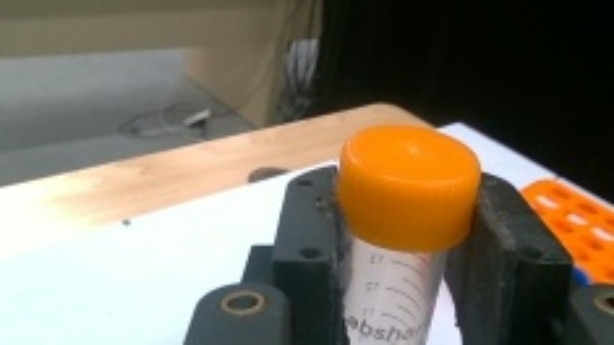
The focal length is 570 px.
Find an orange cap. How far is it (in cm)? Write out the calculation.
Location: (408, 176)
Endpoints: (337, 182), (473, 193)
Size in pixels = √((473 - 337)² + (193 - 182)²) = 136 px
Real size ≈ 2.3 cm
Distance = focal length · real size / size in pixels = 570 · 2.3 / 136 = 9.6 cm
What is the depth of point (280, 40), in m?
1.840
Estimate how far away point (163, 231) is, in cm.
37.4
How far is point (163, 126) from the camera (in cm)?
201.7
